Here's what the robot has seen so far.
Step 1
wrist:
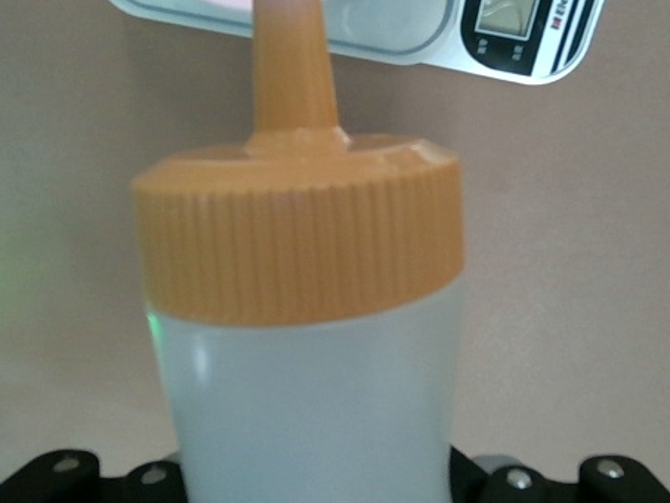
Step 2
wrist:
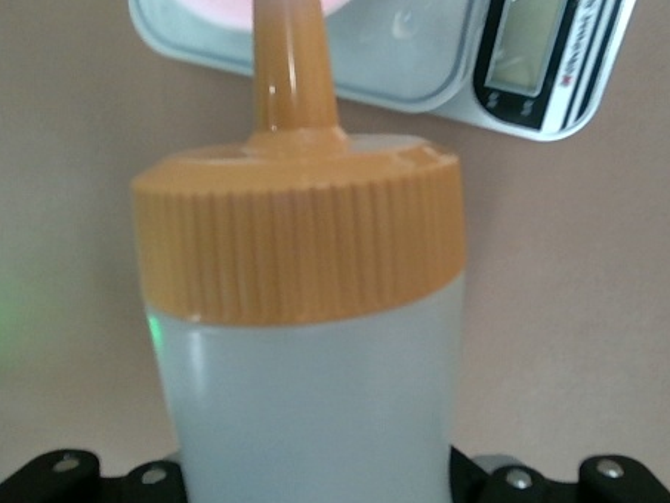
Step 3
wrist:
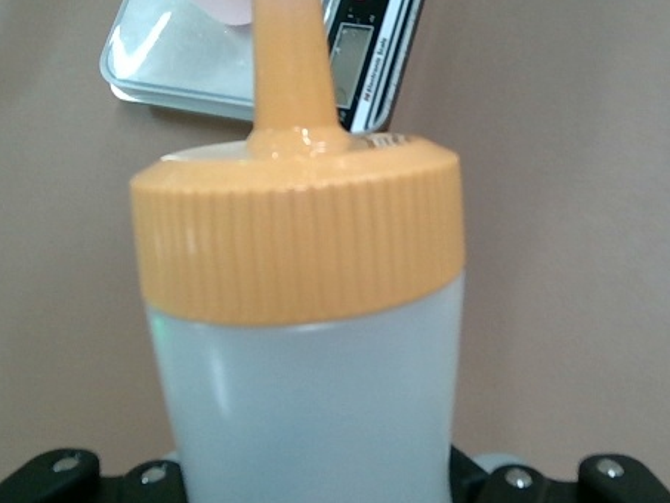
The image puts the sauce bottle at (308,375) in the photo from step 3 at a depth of 7.7 cm.
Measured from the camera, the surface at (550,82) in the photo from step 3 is 31.6 cm away.
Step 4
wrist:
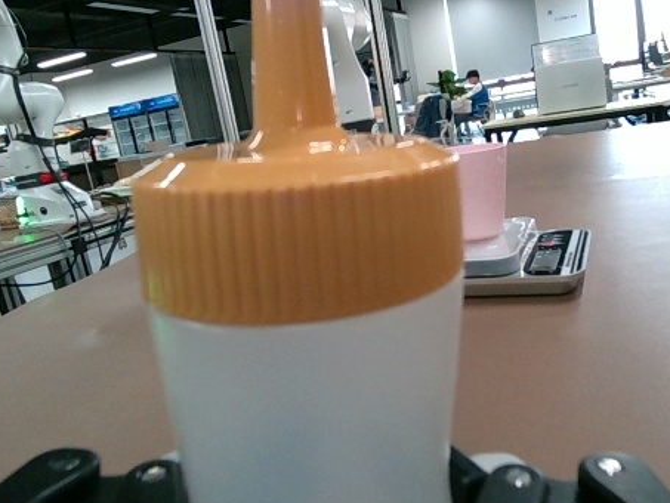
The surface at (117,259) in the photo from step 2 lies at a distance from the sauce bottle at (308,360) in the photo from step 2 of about 32.9 cm.
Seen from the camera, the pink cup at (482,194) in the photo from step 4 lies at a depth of 50.4 cm.
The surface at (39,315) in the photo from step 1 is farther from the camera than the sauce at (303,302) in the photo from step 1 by 36.8 cm.
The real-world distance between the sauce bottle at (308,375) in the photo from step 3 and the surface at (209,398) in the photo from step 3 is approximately 1.6 cm.
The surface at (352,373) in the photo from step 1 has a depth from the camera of 7.7 cm.
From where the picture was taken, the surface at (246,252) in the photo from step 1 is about 7.4 cm away.
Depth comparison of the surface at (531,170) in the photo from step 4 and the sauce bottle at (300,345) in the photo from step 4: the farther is the surface at (531,170) in the photo from step 4.
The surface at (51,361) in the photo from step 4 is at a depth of 54.5 cm.
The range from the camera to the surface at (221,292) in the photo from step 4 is 7.6 cm.
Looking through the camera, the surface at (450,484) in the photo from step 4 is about 11.3 cm away.
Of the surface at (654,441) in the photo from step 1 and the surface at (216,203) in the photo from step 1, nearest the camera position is the surface at (216,203) in the photo from step 1.
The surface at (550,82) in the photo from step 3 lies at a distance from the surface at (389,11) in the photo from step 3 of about 10.6 cm.
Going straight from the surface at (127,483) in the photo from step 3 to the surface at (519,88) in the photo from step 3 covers 29.0 cm.
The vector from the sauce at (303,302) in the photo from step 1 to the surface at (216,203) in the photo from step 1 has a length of 1.7 cm.
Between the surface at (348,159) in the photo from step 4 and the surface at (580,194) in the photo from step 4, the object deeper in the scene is the surface at (580,194) in the photo from step 4.
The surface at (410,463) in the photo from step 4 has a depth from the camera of 8.7 cm.
